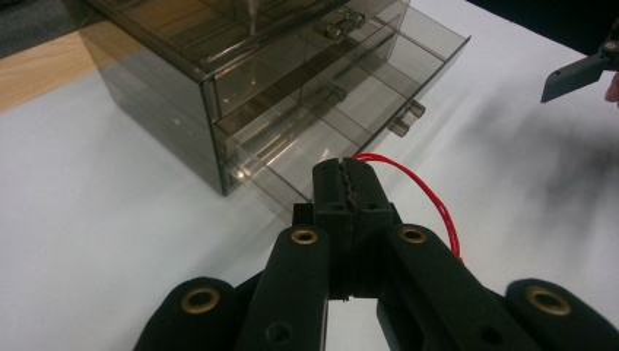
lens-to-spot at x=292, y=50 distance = 19.2 centimeters
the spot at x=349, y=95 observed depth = 30.4 centimeters
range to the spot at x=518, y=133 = 30.5 centimeters
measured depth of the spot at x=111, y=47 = 18.8 centimeters
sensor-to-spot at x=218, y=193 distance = 23.0 centimeters
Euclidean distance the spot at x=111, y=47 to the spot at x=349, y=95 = 19.6 centimeters
